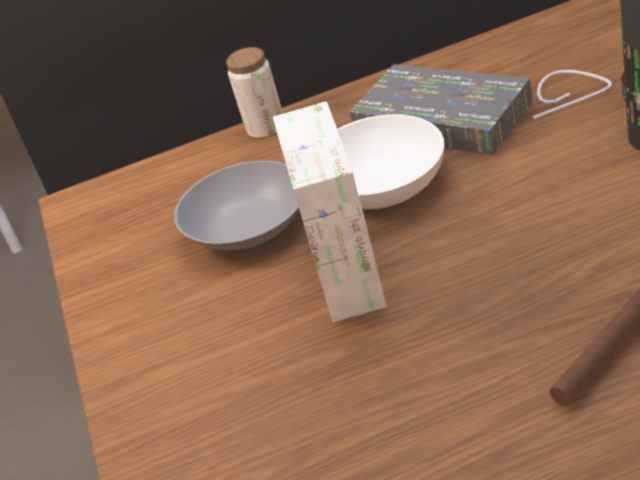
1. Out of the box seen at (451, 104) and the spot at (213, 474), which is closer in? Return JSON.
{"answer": "spot at (213, 474)"}
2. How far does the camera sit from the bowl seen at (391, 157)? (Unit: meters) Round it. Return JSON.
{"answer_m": 1.5}
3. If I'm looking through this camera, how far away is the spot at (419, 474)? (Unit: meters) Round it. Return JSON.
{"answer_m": 1.1}
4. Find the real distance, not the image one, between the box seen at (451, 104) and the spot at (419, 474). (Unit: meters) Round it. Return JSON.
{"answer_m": 0.6}
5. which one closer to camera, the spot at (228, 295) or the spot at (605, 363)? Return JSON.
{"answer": "spot at (605, 363)"}
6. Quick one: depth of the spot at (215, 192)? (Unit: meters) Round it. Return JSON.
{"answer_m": 1.5}
